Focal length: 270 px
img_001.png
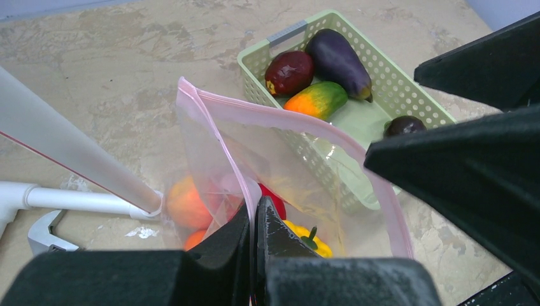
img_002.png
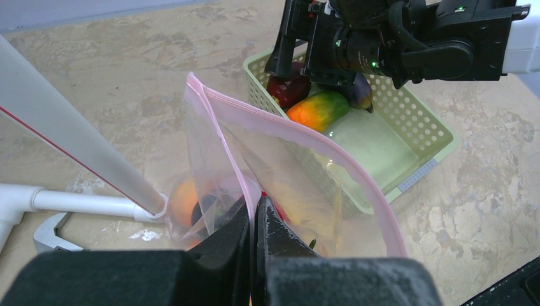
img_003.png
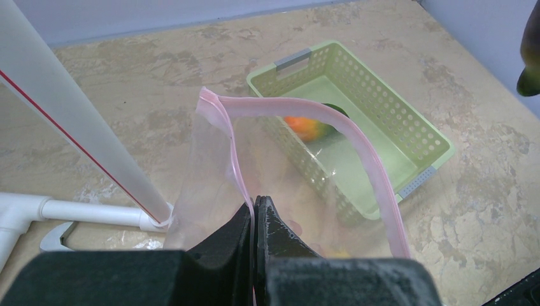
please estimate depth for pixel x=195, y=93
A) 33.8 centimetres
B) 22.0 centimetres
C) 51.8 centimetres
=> C
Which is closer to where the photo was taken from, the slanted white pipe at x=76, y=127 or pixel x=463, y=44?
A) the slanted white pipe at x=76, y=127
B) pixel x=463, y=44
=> A
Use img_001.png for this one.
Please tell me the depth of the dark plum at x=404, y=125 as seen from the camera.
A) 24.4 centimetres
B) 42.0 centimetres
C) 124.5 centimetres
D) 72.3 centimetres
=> B
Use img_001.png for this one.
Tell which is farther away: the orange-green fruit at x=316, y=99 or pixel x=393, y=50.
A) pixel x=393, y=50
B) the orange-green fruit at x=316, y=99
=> A
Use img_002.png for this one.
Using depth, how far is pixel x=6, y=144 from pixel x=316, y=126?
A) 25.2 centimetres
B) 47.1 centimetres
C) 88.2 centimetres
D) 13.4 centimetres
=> B
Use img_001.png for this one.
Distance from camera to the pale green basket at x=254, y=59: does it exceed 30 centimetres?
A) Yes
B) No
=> A
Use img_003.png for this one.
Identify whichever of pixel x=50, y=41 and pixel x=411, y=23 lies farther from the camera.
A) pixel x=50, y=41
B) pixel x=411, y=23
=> B
